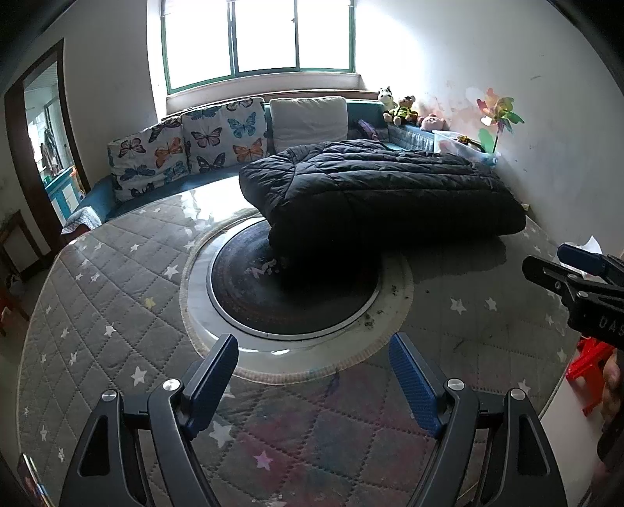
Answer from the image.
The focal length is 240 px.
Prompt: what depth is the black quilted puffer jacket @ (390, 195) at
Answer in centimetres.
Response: 29.9 centimetres

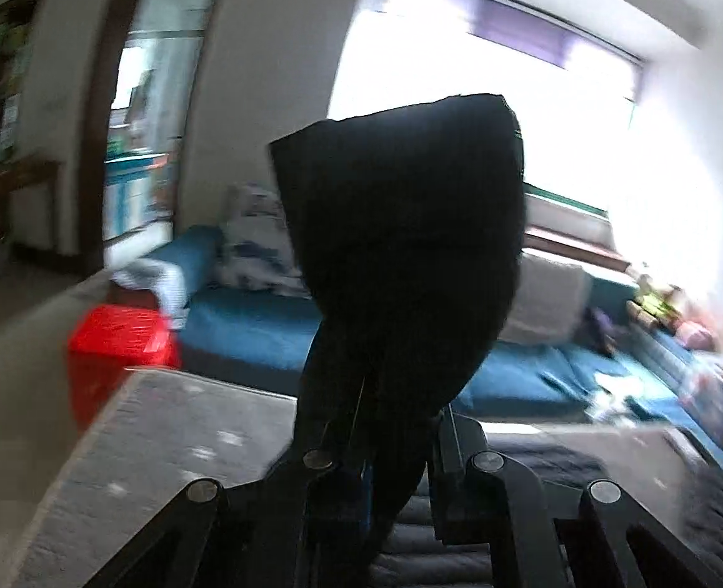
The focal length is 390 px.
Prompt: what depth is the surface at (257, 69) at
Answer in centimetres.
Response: 208.3 centimetres

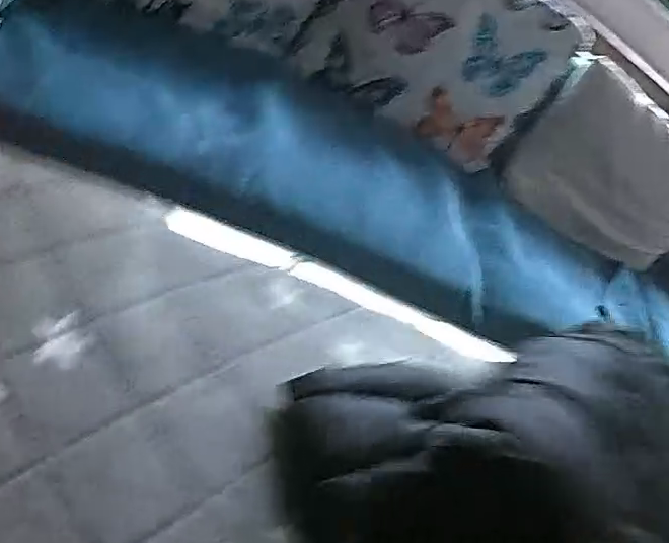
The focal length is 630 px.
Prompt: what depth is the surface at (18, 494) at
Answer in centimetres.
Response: 27.4 centimetres

